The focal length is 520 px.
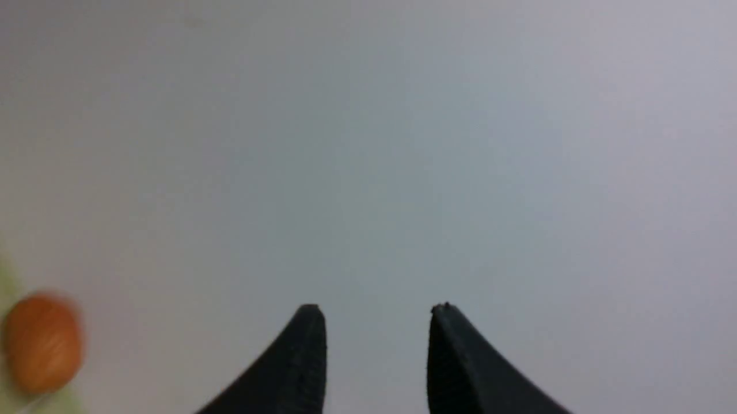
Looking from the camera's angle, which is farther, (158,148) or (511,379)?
(158,148)

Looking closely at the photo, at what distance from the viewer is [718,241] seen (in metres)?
0.43

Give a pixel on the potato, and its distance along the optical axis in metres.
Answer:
(44,342), 0.418 metres

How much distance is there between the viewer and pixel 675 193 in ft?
1.41

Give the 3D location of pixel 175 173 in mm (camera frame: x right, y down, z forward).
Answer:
(-166, -34, 443)

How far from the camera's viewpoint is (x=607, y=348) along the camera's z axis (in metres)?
0.44

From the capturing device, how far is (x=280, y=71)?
17.18 inches

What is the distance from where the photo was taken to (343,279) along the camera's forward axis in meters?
0.44

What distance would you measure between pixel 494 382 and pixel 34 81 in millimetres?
497

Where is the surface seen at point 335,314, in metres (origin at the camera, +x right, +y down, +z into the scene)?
(-0.030, 0.086, 0.440)

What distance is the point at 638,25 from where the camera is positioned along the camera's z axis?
42.3 centimetres

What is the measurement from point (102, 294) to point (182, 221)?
0.305ft

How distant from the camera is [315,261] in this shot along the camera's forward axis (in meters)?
0.44

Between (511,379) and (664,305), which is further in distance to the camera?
(664,305)

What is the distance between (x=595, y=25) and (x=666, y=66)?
0.07 m

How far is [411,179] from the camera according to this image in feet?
1.43

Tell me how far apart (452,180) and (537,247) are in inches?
3.55
